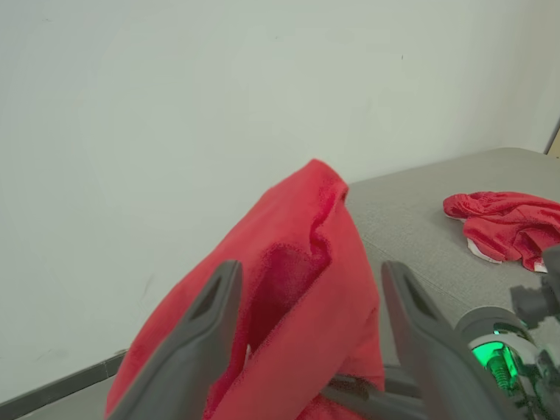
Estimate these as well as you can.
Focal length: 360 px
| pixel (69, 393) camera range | 651 mm |
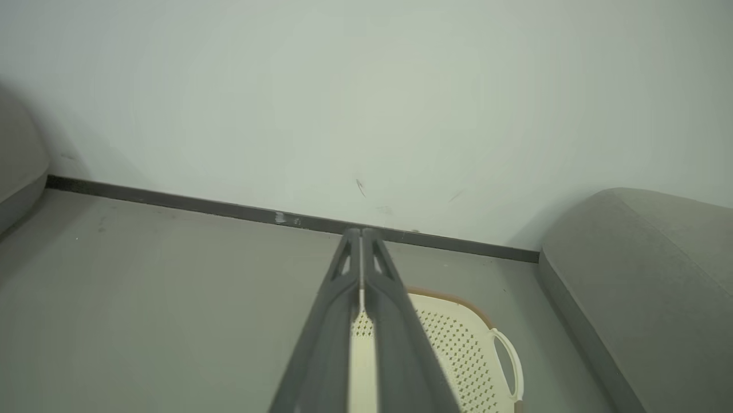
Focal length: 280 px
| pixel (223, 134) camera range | 604 mm |
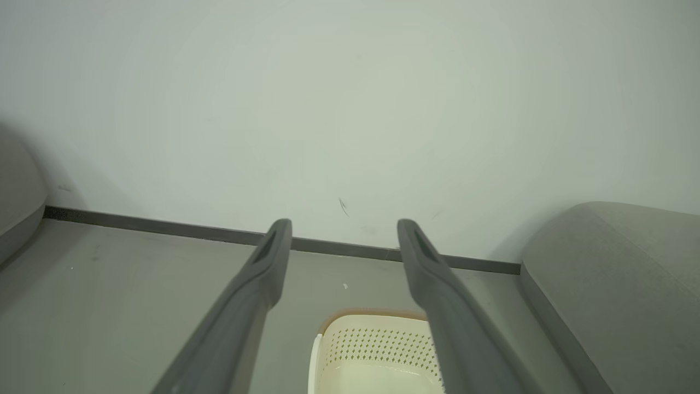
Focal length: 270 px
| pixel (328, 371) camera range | 476 mm |
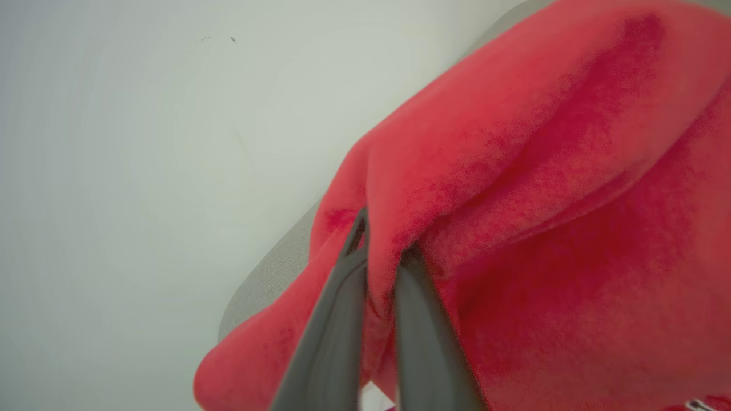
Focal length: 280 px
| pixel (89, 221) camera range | 315 mm |
